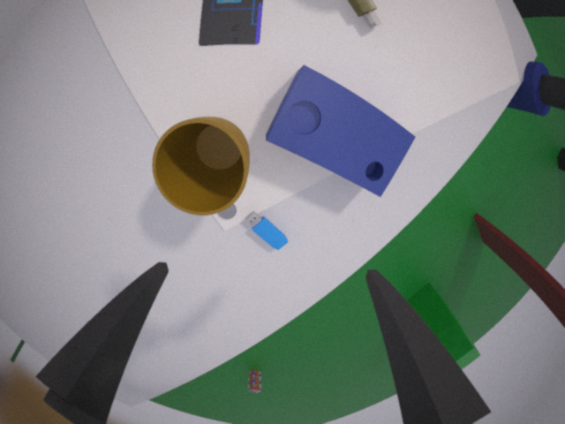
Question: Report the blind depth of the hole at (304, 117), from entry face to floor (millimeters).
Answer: 4

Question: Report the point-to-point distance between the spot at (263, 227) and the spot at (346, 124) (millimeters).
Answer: 127

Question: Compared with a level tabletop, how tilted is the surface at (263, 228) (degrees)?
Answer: 1

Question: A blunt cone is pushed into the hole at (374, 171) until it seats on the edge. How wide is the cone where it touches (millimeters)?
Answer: 18

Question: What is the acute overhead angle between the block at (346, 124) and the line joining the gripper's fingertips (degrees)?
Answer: 25

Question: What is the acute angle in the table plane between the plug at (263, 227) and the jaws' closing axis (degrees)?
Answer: 47

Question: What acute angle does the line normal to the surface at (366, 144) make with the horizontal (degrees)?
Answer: 90

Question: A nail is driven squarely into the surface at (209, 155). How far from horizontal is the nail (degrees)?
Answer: 90

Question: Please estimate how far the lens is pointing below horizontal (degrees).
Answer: 63

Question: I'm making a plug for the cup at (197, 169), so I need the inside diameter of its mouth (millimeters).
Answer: 57

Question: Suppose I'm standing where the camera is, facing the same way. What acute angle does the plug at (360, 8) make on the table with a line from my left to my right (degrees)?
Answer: 58

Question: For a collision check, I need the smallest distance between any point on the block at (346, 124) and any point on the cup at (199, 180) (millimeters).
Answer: 14

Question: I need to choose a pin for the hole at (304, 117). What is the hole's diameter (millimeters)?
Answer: 26

